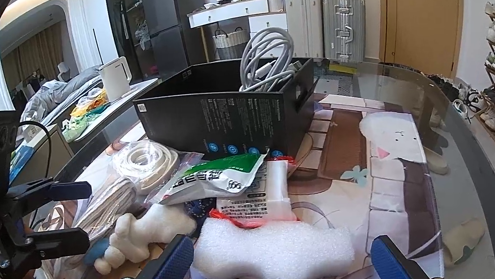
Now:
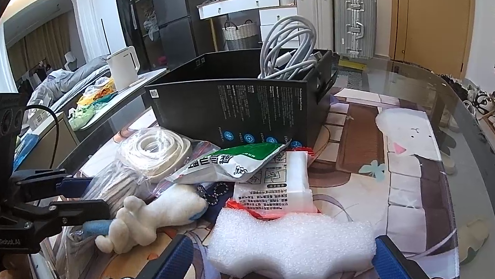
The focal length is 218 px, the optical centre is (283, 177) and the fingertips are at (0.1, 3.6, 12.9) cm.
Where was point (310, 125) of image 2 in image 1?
[290, 134]
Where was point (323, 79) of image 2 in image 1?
[304, 88]
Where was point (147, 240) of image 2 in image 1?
[140, 257]
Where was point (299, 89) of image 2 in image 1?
[276, 100]
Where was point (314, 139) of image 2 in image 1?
[297, 147]
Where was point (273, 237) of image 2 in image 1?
[254, 245]
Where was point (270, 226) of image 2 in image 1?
[252, 234]
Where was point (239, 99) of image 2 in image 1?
[220, 112]
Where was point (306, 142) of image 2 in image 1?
[286, 151]
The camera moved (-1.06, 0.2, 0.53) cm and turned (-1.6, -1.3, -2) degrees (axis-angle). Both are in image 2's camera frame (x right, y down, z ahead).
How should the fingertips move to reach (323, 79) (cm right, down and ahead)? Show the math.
Same point in image 1: (304, 88)
Lens distortion: too large to triangulate
Estimated depth ≈ 18.8 cm
Right of the camera ≈ 3.8 cm
Down from the camera ≈ -9.2 cm
Offset = (right, down, depth) − fingertips = (3.8, -9.2, 18.8) − (0.1, 3.6, 12.9) = (3.7, -12.8, 5.9) cm
Would the fingertips close on that exact spot? no
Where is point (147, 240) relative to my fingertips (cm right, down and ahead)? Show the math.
Same point in image 1: (140, 257)
Lens distortion: too large to triangulate
Estimated depth ≈ 12.6 cm
Right of the camera ≈ -9.5 cm
Down from the camera ≈ 4.4 cm
Offset = (right, down, depth) − fingertips = (-9.5, 4.4, 12.6) − (0.1, 3.6, 12.9) = (-9.6, 0.8, -0.3) cm
Would the fingertips close on that exact spot? no
